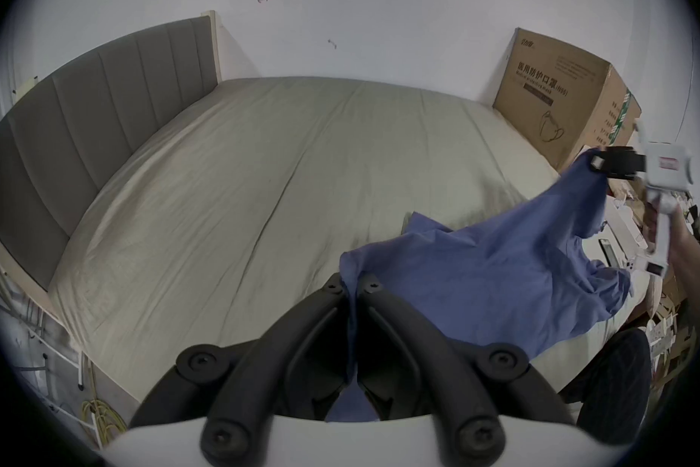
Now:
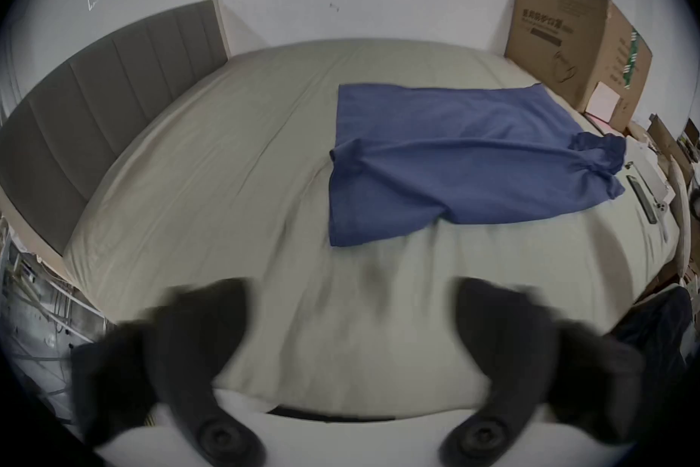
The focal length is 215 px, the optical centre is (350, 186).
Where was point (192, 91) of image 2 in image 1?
[180, 121]
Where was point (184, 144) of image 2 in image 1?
[172, 200]
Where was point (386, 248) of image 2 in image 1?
hidden
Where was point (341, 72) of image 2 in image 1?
[334, 130]
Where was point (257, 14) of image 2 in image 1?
[253, 40]
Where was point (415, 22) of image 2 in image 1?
[410, 68]
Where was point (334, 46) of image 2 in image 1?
[328, 89]
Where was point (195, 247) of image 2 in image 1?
[201, 333]
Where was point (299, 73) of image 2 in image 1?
[291, 124]
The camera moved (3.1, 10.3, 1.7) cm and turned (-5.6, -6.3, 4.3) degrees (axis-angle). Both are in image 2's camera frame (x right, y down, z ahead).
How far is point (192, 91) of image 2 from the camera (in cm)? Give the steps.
In image 1: (180, 121)
Lens distortion: too large to triangulate
Depth by eye ~ 58.1 cm
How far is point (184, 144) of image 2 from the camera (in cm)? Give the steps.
In image 1: (172, 200)
Lens distortion: too large to triangulate
Depth by eye ~ 34.7 cm
